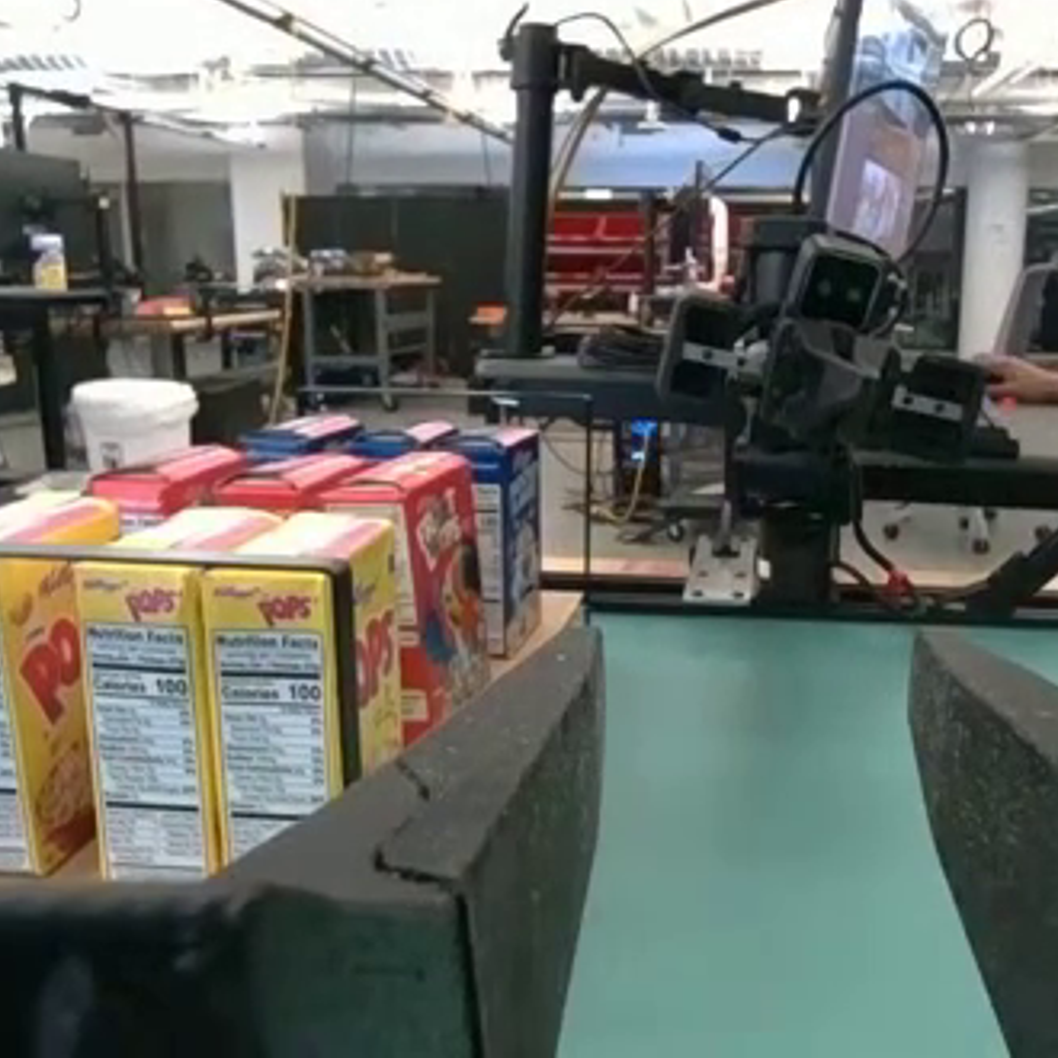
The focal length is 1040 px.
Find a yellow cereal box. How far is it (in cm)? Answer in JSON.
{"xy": [283, 658], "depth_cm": 33.3}
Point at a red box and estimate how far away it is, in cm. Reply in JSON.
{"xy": [283, 485], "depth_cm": 45.5}
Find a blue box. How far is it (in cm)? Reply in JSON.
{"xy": [504, 450], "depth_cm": 56.5}
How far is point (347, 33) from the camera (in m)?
4.932
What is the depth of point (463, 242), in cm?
532.8
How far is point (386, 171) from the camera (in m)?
5.327
